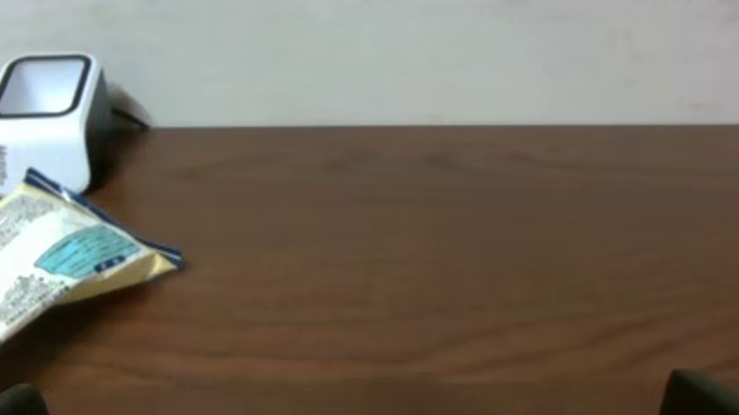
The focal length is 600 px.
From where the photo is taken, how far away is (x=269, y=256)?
1.365 ft

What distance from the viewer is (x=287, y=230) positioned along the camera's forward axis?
445 mm

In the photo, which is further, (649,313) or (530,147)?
(530,147)

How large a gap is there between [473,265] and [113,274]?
0.231 m

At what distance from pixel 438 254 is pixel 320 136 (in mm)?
220

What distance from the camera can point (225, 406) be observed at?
30.1cm

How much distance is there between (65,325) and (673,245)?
1.353 ft

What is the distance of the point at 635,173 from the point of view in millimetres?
528

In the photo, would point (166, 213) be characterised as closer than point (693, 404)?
No

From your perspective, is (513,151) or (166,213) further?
(513,151)

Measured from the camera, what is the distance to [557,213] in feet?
1.534

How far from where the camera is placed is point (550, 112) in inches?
24.23

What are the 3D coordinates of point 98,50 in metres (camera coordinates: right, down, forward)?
(-0.260, -0.151, 0.562)

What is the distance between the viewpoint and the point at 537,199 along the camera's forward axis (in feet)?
1.599

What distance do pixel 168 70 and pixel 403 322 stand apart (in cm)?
36.7

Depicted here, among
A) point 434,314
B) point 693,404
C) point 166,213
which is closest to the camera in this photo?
point 693,404

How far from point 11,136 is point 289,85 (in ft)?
0.823

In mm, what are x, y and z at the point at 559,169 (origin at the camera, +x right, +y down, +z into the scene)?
(167, -33, 534)

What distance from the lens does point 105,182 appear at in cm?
50.5

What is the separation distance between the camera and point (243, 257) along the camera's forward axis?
41.4 cm

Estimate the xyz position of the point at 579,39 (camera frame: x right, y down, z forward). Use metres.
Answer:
(0.200, -0.160, 0.580)

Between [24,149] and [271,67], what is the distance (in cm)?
23.3

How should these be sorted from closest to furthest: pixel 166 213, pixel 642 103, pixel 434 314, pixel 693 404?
pixel 693 404, pixel 434 314, pixel 166 213, pixel 642 103
